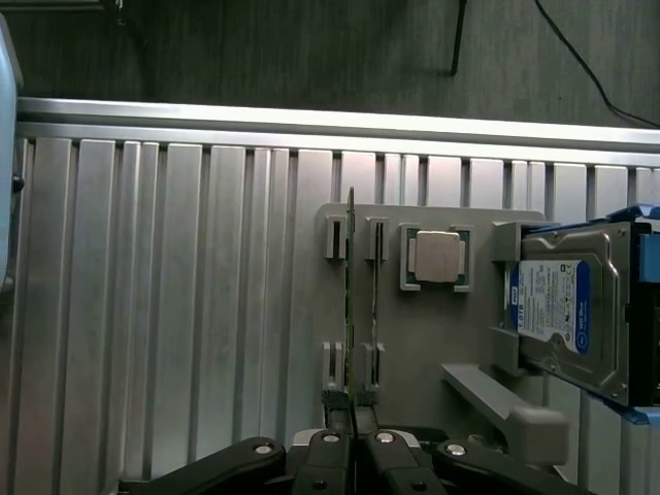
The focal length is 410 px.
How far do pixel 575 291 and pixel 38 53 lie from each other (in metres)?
1.525

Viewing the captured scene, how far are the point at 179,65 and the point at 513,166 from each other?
3.753 ft

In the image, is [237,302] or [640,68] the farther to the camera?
[640,68]

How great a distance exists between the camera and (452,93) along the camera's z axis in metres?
1.250

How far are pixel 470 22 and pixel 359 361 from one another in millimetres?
1291

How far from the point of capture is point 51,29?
120.8 centimetres

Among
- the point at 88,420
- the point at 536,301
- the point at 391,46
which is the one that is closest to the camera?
the point at 536,301

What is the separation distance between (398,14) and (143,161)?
3.825 feet

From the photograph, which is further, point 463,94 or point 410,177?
point 463,94

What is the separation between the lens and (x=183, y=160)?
0.368 metres

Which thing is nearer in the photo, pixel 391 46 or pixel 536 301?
pixel 536 301

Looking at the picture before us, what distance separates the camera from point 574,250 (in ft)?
0.864

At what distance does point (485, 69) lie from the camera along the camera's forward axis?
49.58 inches

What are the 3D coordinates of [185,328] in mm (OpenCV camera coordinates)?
(-129, 68, 363)

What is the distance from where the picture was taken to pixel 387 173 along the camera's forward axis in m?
0.373

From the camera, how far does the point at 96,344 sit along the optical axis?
361 millimetres

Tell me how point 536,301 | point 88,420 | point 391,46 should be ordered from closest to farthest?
1. point 536,301
2. point 88,420
3. point 391,46

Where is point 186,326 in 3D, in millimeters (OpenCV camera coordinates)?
(-128, 66, 363)

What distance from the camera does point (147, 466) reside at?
36.2cm

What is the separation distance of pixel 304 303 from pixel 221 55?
1110mm

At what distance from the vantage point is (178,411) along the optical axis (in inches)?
14.21

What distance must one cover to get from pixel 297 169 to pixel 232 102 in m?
0.950

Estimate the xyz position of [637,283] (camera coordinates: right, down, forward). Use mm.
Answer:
(168, 17, 218)
